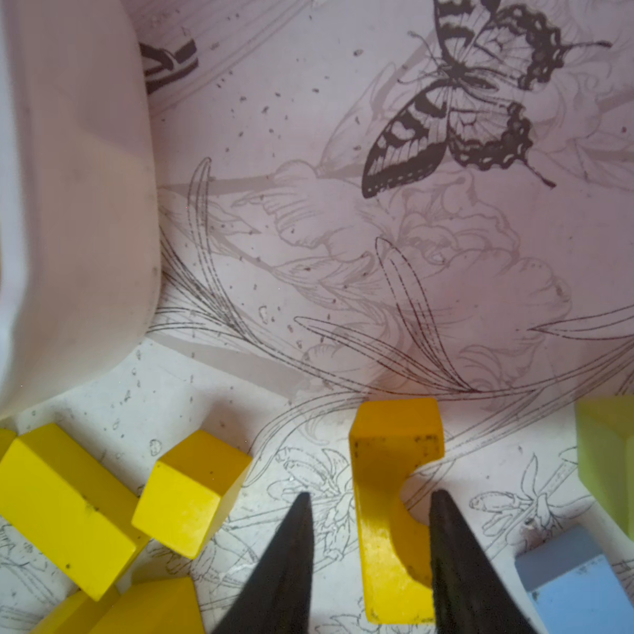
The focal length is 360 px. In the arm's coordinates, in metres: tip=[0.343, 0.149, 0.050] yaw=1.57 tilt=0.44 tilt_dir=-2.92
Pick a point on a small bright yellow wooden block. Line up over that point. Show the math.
Small bright yellow wooden block: pixel (395, 437)
Going straight down, the gripper lands at: (377, 489)
Offset right in the picture ≈ 0.005 m
Offset up in the picture ≈ 0.015 m
Picture right, in the arm's axes = (cos(yaw), sin(yaw)) = (cos(1.57), sin(1.57)) = (0.001, 1.000)
Picture up, in the arm's axes = (-sin(yaw), cos(yaw)) = (-1.000, 0.001)
Move = offset right · picture right + offset up · picture up = 0.005 · (0.001, 1.000) + 0.015 · (-1.000, 0.001) = (-0.015, 0.005) m
Target = tip + move = (0.343, 0.149) + (-0.015, 0.005) = (0.328, 0.154) m
Length of the move = √((-0.015)² + 0.005²) = 0.016 m
Lined up before moving (within 0.02 m)? 0.016 < 0.02, so yes
